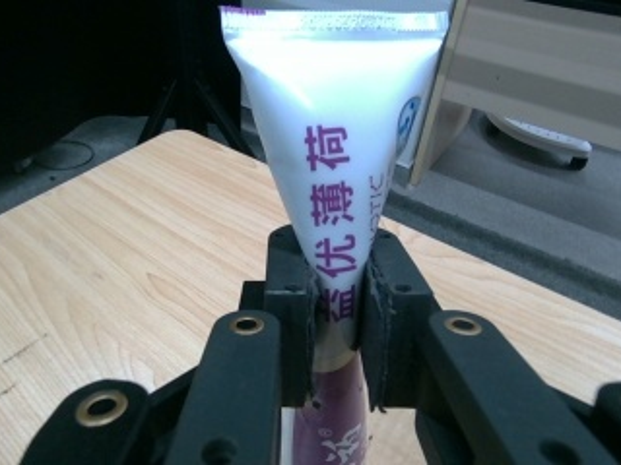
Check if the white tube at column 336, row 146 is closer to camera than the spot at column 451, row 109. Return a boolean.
true
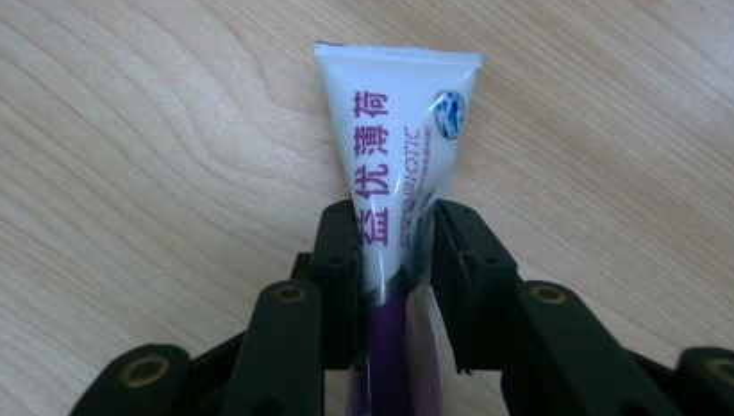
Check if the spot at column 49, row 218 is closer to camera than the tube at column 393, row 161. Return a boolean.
false
